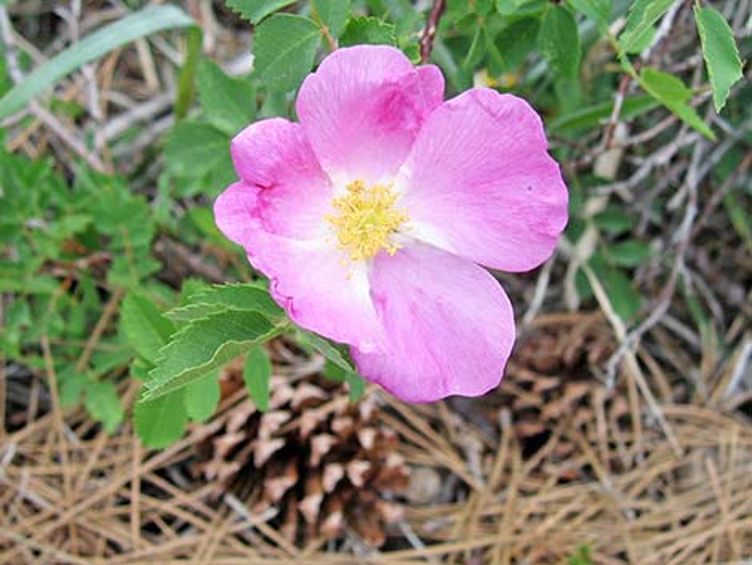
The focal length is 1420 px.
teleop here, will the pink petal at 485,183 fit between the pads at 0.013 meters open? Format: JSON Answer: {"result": false}
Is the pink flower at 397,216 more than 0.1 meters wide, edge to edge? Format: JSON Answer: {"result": false}
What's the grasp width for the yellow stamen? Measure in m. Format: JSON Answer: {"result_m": 0.013}
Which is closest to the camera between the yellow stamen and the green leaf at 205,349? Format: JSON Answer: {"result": "green leaf"}
